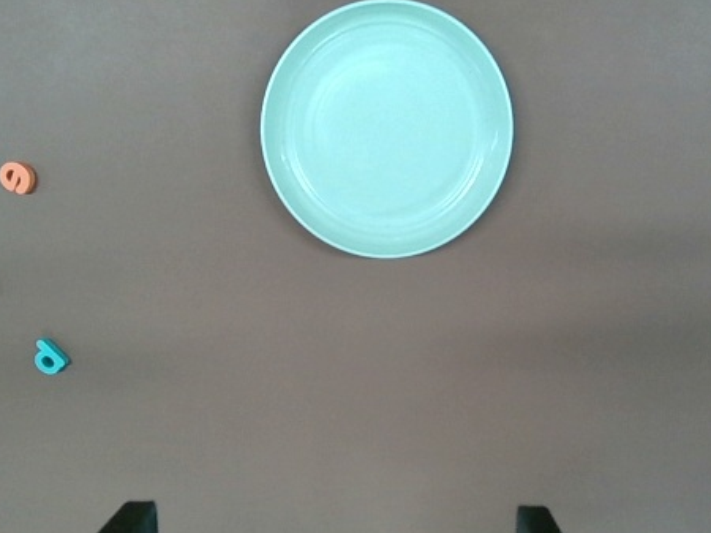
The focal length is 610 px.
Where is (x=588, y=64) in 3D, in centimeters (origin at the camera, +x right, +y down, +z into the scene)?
(18.6, -16.1, 48.5)

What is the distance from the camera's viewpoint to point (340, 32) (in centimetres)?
48.0

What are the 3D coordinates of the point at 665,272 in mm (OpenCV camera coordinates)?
(272, 6, 521)

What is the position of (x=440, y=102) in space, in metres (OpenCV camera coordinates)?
(0.068, -0.132, 0.495)

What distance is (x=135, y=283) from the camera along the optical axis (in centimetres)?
55.4

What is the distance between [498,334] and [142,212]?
0.329 metres

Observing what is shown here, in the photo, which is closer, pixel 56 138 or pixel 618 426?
pixel 56 138

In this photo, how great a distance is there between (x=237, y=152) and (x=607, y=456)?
442mm

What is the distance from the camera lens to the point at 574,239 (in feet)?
1.703

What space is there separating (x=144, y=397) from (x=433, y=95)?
0.380 m

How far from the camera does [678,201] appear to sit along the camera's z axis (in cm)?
50.6

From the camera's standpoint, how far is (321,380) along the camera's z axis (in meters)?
0.566

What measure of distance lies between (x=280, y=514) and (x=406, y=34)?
462 millimetres

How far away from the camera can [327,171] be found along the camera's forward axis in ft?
1.684

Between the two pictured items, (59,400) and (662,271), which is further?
(59,400)

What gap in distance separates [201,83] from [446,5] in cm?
20.4

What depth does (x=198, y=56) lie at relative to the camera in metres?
0.502

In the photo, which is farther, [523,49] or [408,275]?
[408,275]

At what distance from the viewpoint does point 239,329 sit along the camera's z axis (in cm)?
55.8

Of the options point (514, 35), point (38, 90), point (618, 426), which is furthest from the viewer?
point (618, 426)

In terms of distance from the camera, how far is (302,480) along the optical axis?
59.3 cm

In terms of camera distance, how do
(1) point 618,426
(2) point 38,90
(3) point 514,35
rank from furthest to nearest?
(1) point 618,426, (2) point 38,90, (3) point 514,35

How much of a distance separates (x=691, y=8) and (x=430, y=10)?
0.676 feet
